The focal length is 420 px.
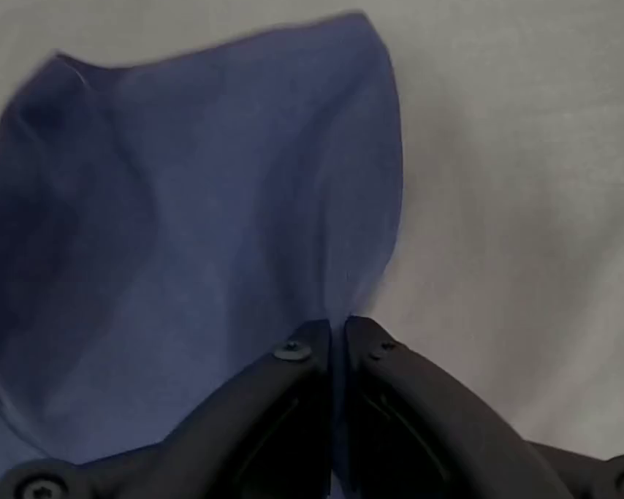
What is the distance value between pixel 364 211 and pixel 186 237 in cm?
6.3

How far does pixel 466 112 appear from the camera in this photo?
0.474ft

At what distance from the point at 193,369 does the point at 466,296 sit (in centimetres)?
9.2

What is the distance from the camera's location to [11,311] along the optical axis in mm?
142

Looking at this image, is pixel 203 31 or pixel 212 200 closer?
pixel 212 200

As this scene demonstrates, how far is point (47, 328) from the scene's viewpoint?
0.142 meters

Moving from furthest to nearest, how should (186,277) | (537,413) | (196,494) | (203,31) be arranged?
1. (203,31)
2. (186,277)
3. (537,413)
4. (196,494)

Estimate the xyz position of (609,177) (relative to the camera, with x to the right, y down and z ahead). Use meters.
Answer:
(0.113, -0.021, 0.129)

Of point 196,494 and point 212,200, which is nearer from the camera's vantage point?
point 196,494

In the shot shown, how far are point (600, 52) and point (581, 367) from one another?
0.448 ft

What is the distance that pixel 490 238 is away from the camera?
132 mm

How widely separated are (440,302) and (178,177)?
102 mm

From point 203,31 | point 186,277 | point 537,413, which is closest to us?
point 537,413

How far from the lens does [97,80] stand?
0.164 meters

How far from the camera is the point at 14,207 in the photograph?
151 mm

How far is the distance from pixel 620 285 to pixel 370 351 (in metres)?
0.098

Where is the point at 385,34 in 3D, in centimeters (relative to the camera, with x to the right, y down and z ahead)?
(3.1, -9.1, 15.8)

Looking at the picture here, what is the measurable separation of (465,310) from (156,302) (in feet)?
0.340

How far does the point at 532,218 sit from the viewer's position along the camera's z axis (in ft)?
0.431

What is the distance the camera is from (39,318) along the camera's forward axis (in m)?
0.143

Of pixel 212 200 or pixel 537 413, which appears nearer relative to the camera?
pixel 537 413

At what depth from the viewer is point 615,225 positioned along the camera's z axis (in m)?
0.125

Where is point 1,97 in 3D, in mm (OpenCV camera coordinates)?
(-170, -69, 174)
